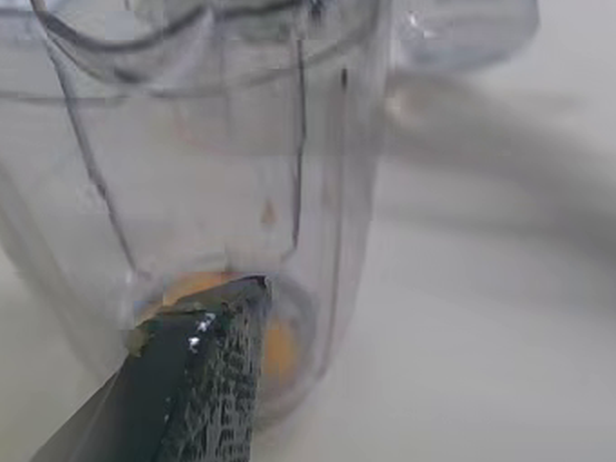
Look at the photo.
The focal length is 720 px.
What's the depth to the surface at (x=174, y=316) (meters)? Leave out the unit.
0.083
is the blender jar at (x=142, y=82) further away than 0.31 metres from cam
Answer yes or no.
no
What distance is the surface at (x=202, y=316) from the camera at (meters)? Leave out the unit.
0.082
